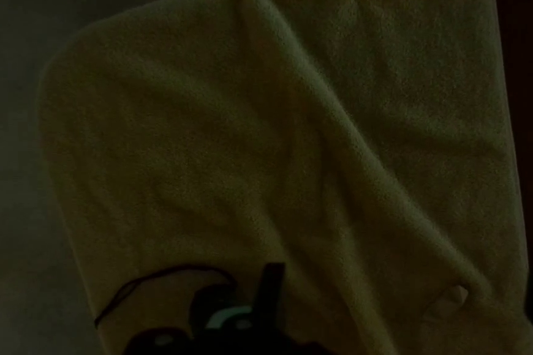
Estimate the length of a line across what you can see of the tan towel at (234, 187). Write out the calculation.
Physical size ≈ 60.6 cm
Endpoints: (56, 191), (517, 181)
Apparent size = √((517 − 56)² + (191 − 181)²) = 461 px
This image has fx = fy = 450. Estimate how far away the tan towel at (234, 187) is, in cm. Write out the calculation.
Distance from the camera = focal length × physical size / apparent size = 450 × 60.6 / 461 = 59.2 cm
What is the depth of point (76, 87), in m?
0.584
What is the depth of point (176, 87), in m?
0.565
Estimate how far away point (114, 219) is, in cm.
61.3
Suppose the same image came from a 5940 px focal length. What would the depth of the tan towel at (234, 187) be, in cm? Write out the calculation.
Distance from the camera = focal length × physical size / apparent size = 5940 × 60.6 / 461 = 780.8 cm
